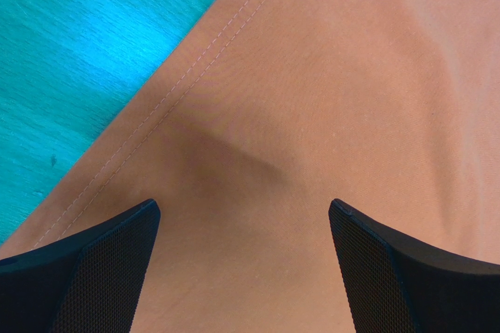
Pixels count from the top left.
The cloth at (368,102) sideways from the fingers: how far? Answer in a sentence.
To line the gripper up with the cloth at (368,102), it needs to move 7.5 cm to the right.
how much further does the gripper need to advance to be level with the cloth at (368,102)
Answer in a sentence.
The forward offset of the cloth at (368,102) from the gripper's fingertips along the gripper's axis is 6.9 cm.
